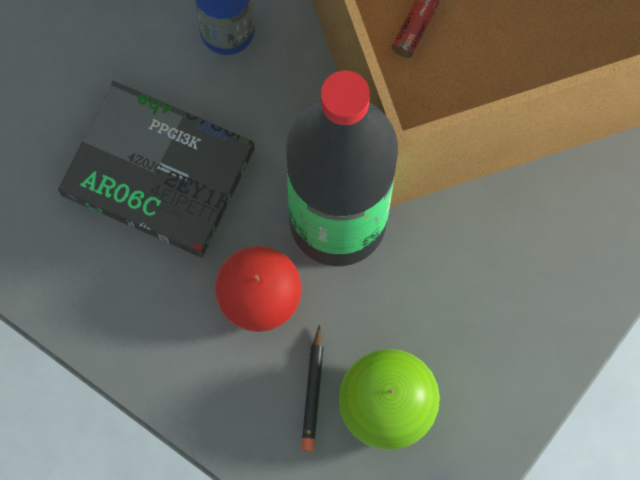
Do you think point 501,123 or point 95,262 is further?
point 95,262

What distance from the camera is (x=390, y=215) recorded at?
1.414 meters

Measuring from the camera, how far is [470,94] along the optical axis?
1.436 m

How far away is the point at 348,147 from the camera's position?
46.38 inches

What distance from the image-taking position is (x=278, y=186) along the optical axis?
141.9 centimetres

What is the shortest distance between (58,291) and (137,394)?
0.102m

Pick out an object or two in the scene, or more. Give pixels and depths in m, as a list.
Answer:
- pen (312, 393): 1.369 m
- bottle (340, 173): 1.199 m

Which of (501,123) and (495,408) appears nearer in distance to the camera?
(501,123)

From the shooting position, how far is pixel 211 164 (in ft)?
4.599

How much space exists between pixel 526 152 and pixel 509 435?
0.710ft

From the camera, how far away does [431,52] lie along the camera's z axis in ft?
4.738

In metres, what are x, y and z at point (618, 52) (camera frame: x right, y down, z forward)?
(0.237, -0.149, 1.445)

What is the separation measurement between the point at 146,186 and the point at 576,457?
76.0 cm

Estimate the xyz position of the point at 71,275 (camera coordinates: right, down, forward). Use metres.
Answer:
(-0.192, 0.027, 1.401)

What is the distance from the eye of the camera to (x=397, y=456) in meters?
1.368

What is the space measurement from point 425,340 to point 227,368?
0.153 metres

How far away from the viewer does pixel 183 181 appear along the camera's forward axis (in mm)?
1398

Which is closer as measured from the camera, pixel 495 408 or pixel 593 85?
pixel 593 85
